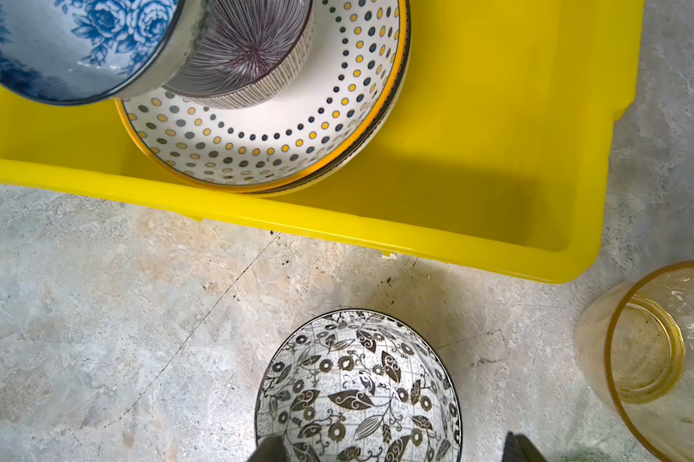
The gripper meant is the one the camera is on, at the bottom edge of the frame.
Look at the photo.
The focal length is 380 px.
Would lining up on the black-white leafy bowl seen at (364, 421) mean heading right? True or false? false
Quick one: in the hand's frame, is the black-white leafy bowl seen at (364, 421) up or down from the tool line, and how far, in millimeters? down by 131
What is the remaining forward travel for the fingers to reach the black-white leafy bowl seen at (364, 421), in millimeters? 117
